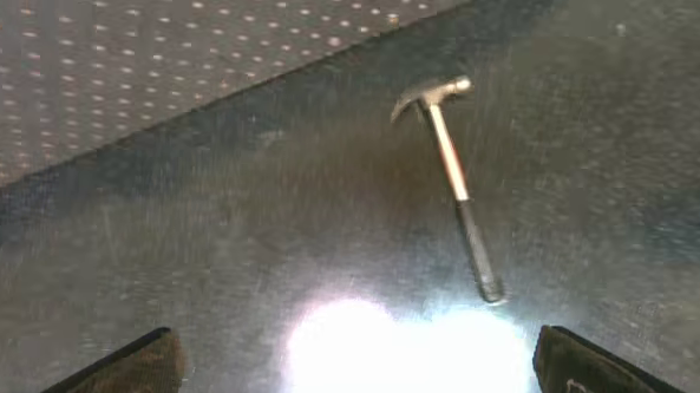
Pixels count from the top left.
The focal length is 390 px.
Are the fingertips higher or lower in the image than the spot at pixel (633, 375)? In the image, the fingertips appear higher than the spot at pixel (633, 375).
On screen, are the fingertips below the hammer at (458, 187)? Yes.
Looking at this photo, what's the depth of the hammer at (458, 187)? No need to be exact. I'd estimate 32cm.
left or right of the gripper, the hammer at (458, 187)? Right, that's it.
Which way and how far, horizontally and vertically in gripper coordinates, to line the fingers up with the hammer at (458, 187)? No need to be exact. The gripper should go 8cm right and 6cm down.
